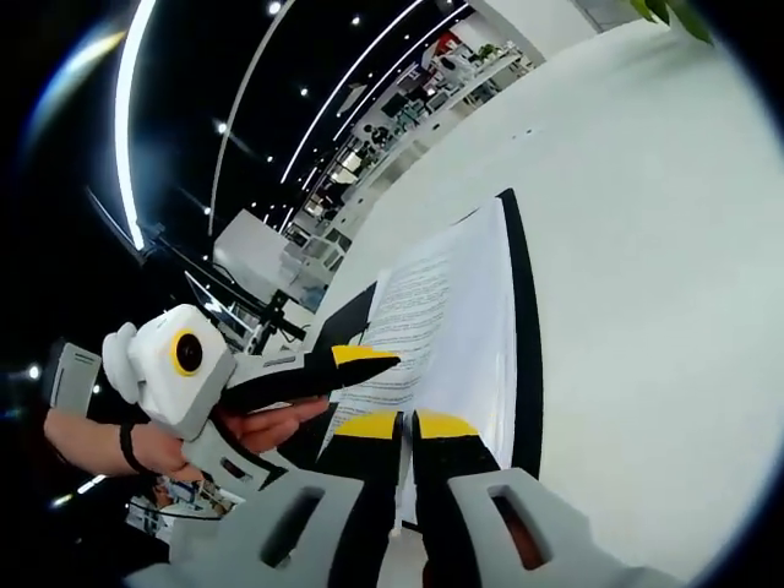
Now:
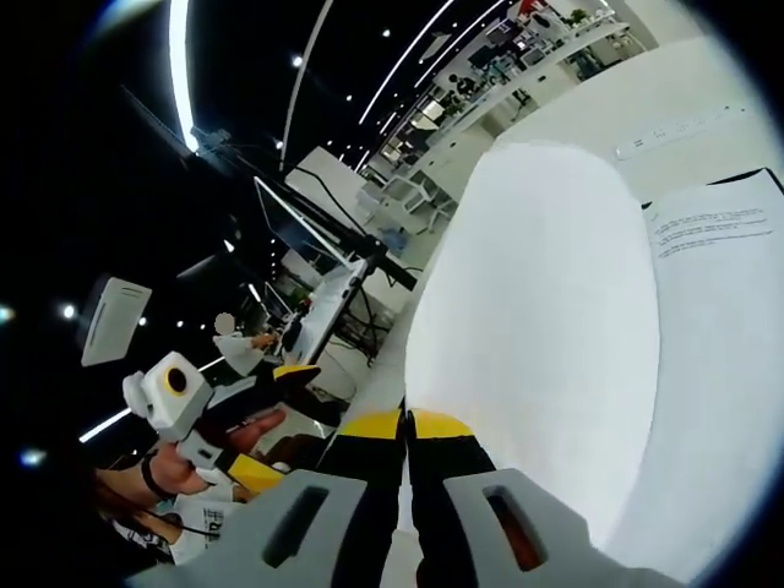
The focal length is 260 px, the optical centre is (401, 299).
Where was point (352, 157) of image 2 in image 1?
[276, 217]
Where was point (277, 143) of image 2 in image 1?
[205, 209]
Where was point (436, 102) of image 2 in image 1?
[354, 153]
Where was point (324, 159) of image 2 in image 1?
[249, 222]
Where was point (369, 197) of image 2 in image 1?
[291, 258]
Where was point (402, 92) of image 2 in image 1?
[321, 147]
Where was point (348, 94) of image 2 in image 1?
[269, 155]
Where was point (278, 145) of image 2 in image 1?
[206, 211]
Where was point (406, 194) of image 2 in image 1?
[323, 252]
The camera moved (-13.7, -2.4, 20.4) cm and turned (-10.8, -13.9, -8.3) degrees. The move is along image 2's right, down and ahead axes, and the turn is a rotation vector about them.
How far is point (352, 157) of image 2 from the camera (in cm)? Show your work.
Match in image 1: (276, 217)
Lens distortion: too large to triangulate
Estimated depth: about 480.8 cm
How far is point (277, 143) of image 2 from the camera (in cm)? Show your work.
Match in image 1: (205, 209)
Lens distortion: too large to triangulate
Estimated depth: about 309.3 cm
